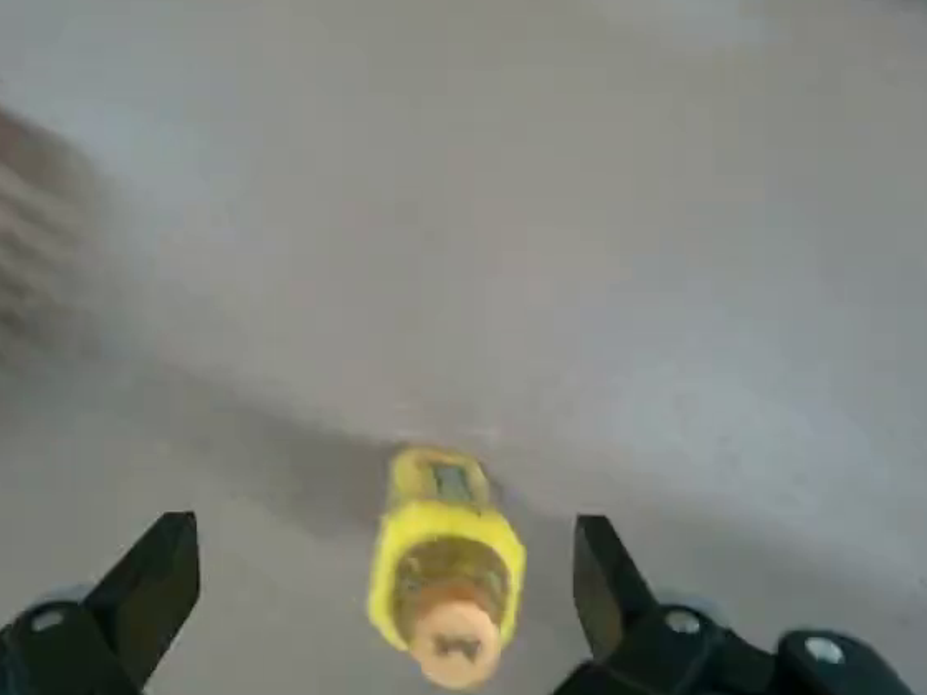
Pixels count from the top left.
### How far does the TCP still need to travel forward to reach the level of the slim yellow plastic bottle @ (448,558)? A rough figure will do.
The slim yellow plastic bottle @ (448,558): 5 in.

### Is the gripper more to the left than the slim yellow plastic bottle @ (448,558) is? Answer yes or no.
yes

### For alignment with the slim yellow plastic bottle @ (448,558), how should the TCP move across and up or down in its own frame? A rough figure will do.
You'd move 1 in right and 3 in down.

